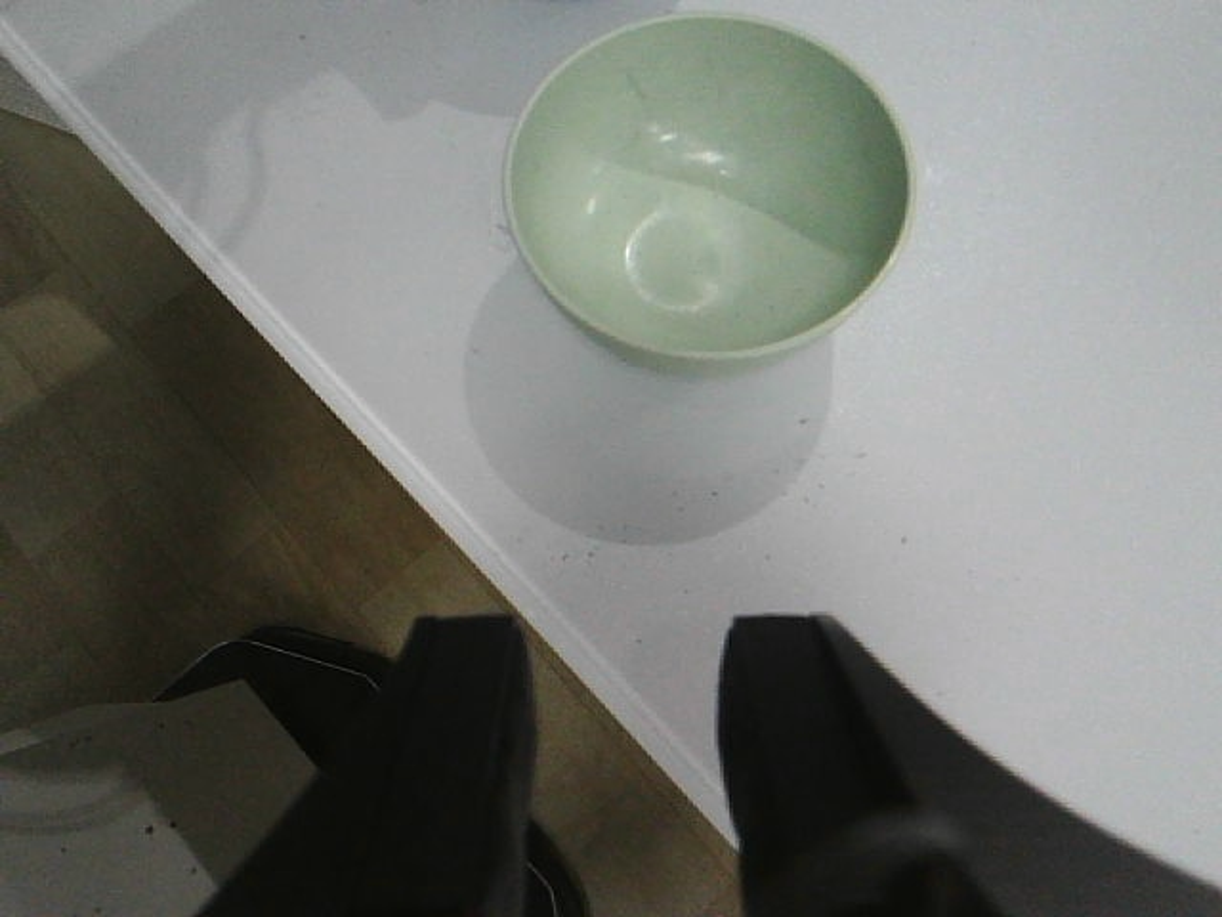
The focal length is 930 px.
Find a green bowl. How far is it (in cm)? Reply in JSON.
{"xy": [707, 170], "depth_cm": 35.8}
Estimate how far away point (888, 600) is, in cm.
31.1
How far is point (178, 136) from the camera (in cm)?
39.2
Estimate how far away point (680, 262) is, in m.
0.350
